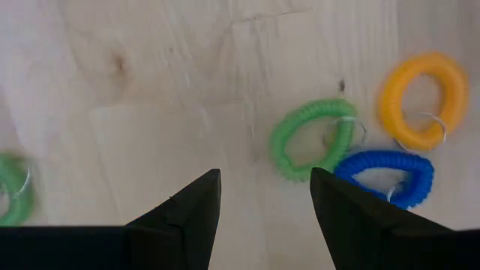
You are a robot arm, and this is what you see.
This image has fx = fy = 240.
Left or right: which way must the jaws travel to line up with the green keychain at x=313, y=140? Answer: For the green keychain at x=313, y=140, it's right.
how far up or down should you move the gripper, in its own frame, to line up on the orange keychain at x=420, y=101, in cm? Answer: It's 2.6 cm up.
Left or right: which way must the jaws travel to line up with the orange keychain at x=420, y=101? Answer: For the orange keychain at x=420, y=101, it's right.
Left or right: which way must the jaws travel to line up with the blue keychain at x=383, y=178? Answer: For the blue keychain at x=383, y=178, it's right.
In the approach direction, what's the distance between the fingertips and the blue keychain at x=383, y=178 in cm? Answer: 2.9 cm.
